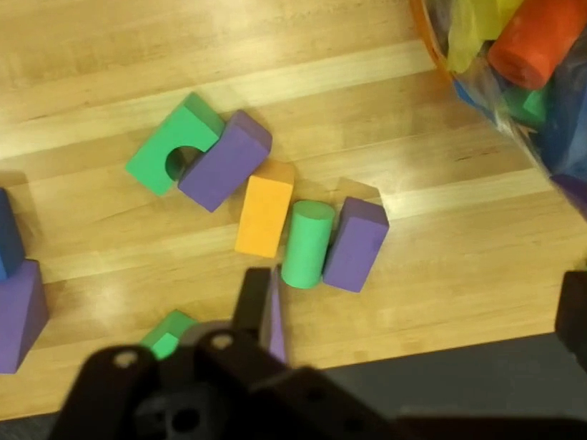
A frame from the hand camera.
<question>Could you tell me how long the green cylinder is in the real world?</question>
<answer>81 millimeters</answer>
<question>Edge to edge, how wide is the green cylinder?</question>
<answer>36 millimeters</answer>
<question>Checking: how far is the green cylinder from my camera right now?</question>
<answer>455 millimeters</answer>
